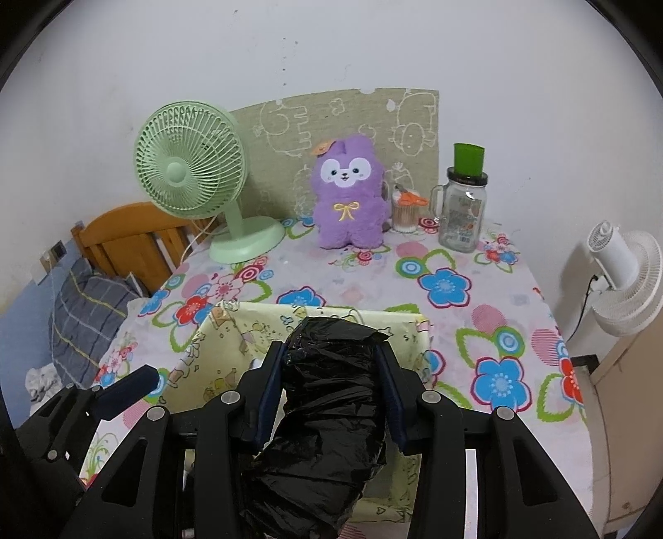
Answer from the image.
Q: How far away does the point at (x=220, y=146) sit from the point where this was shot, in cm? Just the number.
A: 31.2
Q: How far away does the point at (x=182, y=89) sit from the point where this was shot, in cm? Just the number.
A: 40.2
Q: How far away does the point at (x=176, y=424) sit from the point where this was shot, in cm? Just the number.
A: 6.4
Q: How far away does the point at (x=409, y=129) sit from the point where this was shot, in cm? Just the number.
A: 42.0
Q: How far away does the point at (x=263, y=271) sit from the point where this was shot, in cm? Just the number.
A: 44.1
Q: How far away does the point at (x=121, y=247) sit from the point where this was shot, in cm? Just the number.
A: 74.5
